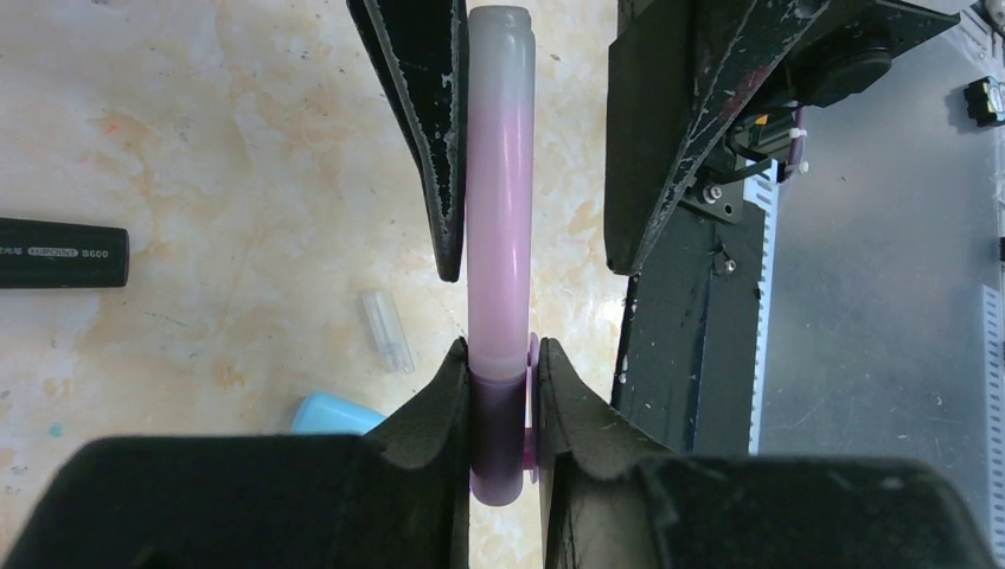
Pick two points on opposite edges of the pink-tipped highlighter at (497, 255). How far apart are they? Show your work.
Actual size ≈ 1.3 cm
Opposite edges: (467, 255), (529, 256)
Apparent size = sqrt((529 - 467)^2 + (256 - 255)^2) = 62 px
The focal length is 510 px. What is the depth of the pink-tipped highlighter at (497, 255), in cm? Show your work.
Depth = focal length * actual size / apparent size = 510 * 1.3 / 62 = 10.7 cm
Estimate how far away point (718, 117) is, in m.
0.107
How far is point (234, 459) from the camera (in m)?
0.034
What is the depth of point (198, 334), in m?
0.219
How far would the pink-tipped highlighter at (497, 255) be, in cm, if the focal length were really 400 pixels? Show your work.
Depth = focal length * actual size / apparent size = 400 * 1.3 / 62 = 8.4 cm
